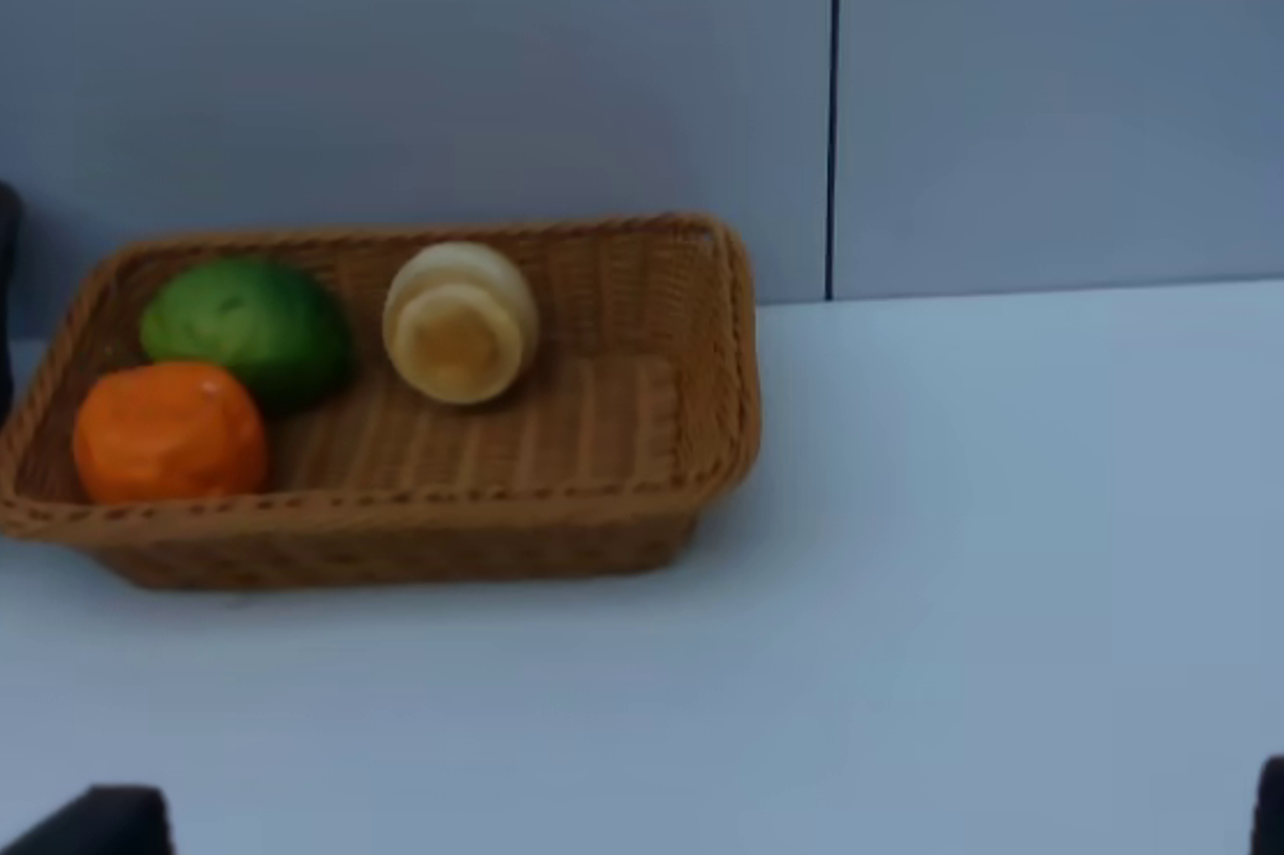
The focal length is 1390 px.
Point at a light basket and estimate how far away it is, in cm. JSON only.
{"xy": [392, 534], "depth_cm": 51.7}
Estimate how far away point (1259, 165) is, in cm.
66.4
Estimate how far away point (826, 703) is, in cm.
51.5
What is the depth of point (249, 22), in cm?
61.8
